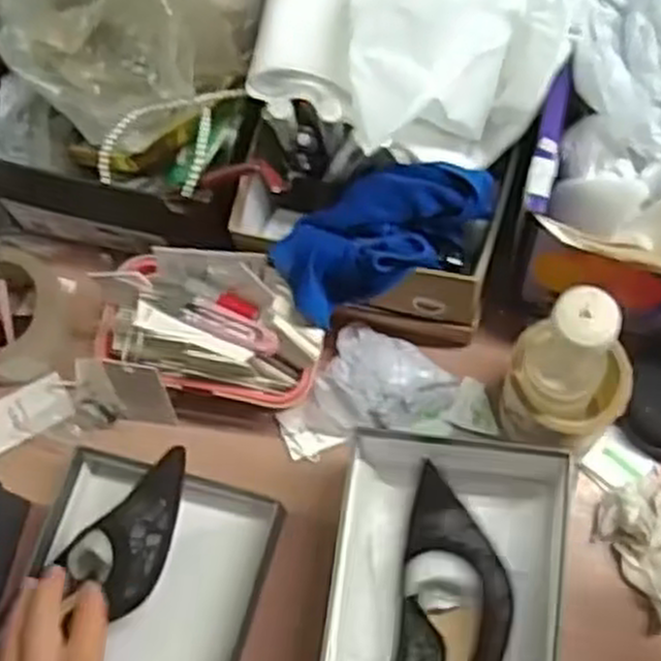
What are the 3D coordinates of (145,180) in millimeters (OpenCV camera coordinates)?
(-142, -114, 705)

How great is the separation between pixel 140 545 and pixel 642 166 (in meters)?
0.436

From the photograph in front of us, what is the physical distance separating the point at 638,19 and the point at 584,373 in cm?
23.3

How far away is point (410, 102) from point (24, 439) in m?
0.403

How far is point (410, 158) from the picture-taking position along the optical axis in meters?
0.599

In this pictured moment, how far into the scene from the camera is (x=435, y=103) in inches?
21.38

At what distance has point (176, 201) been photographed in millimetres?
627

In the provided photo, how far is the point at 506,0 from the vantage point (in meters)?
0.559

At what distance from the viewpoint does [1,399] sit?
0.706m

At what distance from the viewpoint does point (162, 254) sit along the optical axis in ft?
2.113

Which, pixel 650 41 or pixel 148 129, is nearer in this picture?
pixel 650 41

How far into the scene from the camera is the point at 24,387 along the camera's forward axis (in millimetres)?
706

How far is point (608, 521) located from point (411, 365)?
0.196 m

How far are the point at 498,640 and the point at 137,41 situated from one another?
1.575ft

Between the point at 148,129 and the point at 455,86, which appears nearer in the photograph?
the point at 455,86

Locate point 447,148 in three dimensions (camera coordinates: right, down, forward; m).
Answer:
(0.089, -0.129, 0.619)

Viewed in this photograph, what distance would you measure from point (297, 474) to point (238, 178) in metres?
0.225

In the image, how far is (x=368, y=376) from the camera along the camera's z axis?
2.113ft

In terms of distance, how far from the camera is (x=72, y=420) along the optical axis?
0.680 meters

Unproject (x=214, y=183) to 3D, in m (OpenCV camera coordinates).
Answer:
(-0.077, -0.099, 0.616)
